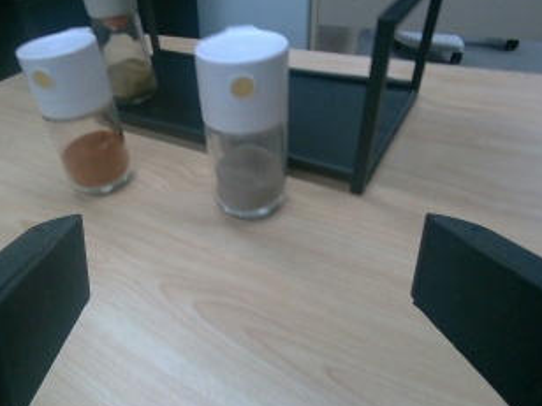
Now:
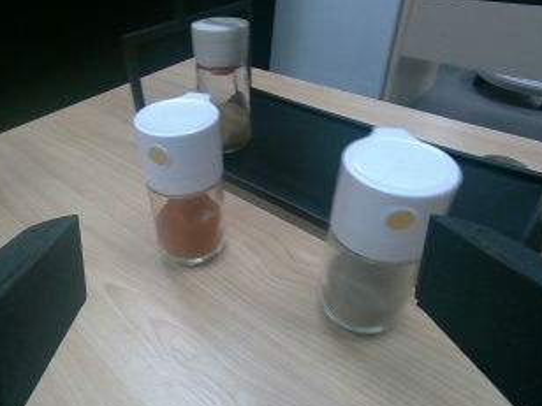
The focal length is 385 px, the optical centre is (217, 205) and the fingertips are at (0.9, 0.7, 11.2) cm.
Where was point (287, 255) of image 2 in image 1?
[190, 173]
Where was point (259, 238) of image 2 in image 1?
[165, 165]
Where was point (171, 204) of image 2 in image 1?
[75, 141]
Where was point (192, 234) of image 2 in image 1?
[93, 159]
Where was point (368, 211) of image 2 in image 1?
[216, 85]
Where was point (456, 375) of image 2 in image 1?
[331, 234]
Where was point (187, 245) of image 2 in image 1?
[91, 171]
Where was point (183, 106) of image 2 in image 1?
[64, 38]
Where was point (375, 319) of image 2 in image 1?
[258, 198]
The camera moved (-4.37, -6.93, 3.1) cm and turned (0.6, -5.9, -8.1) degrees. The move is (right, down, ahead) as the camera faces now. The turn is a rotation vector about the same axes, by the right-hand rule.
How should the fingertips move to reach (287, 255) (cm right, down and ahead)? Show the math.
Match in image 1: (190, 173)
Lens distortion: small
Corrected for the turn = (190, 173) rotated by (-0.6, 5.9, 8.1) degrees = (234, 176)
Parallax in y = 176 - 255 = -79 px
Pixels from centre = 176 - 205 = -29 px
Depth = (focal length * move down - pixels from centre * move ahead) / parallax = (385 * (-6.93) - (-29) * 3.1) / (-79) = (-2668.05 - (-89.9)) / (-79) = -2578.15 / (-79) = 32.6 cm
Right of the camera = (x - centre x) * depth / focal length = (287 - 217) * 32.6 / 385 = 5.9 cm
Down from the camera = (y - centre y) * depth / focal length = (255 - 205) * 32.6 / 385 = 4.2 cm
From the fingertips = (right, down, depth) - fingertips = (5.9, 4.2, 32.6) - (0.9, 0.7, 11.2) = (5.0, 3.5, 21.4) cm
Between the fingers? no
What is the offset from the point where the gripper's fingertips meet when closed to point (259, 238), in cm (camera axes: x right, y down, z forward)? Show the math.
Match in image 1: (165, 165)
Lens distortion: small
Corrected for the turn = (165, 165) rotated by (-0.6, 5.9, 8.1) degrees = (211, 165)
Parallax in y = 165 - 238 = -73 px
Pixels from centre = 165 - 205 = -40 px
Depth = (focal length * move down - pixels from centre * move ahead) / parallax = (385 * (-6.93) - (-40) * 3.1) / (-73) = (-2668.05 - (-124)) / (-73) = -2544.05 / (-73) = 34.9 cm
Right of the camera = (x - centre x) * depth / focal length = (259 - 217) * 34.9 / 385 = 3.8 cm
Down from the camera = (y - centre y) * depth / focal length = (238 - 205) * 34.9 / 385 = 3.0 cm
From the fingertips = (right, down, depth) - fingertips = (3.8, 3.0, 34.9) - (0.9, 0.7, 11.2) = (2.9, 2.3, 23.7) cm
Between the fingers? no
